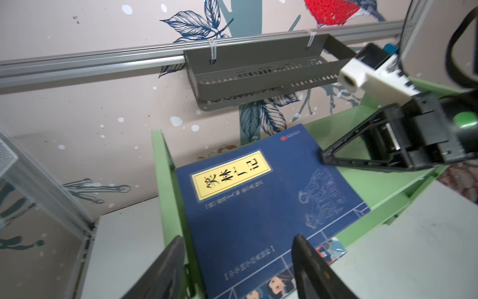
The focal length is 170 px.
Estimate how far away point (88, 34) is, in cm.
32.6
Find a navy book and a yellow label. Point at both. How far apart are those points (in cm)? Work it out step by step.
Navy book: pixel (263, 193), depth ~ 19.1 cm
Yellow label: pixel (223, 177), depth ~ 19.8 cm
Difference across the image ~ 4.9 cm
Depth difference = 19.8 - 19.1 = 0.7 cm
Distance = sqrt(difference across the image**2 + depth difference**2) = sqrt(4.9**2 + 0.7**2) = 4.9 cm
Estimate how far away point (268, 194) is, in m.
0.191
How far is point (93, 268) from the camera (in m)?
0.432
